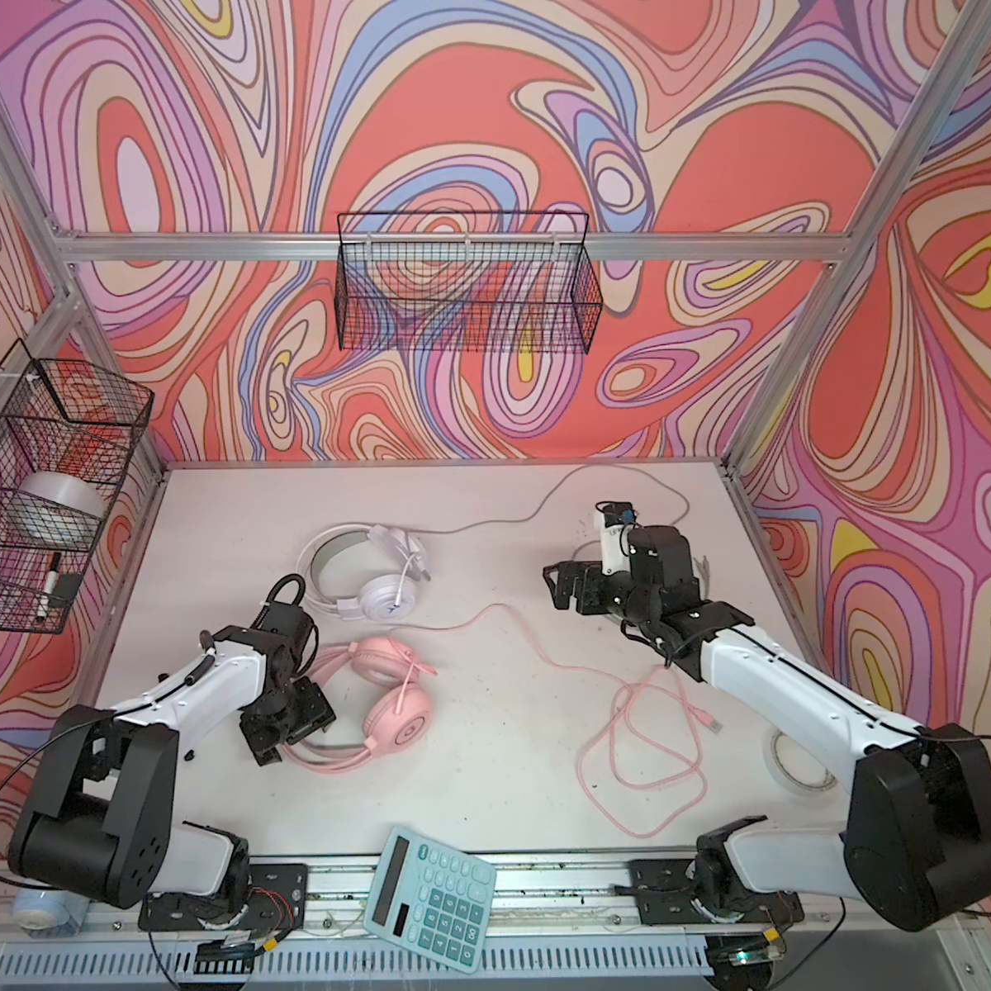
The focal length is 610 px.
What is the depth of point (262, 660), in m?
0.629
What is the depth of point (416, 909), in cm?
71.4
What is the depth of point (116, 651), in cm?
96.4
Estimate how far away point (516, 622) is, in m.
1.003
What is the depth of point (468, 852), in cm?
76.4
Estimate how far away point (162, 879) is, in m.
0.526
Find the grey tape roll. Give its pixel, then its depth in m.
(69, 511), 0.715 m
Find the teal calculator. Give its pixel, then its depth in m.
(426, 894), 0.727 m
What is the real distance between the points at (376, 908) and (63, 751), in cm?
43.5
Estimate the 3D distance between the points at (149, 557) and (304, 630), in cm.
47.2
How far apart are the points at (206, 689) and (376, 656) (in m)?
0.343
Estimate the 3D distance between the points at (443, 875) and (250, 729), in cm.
30.1
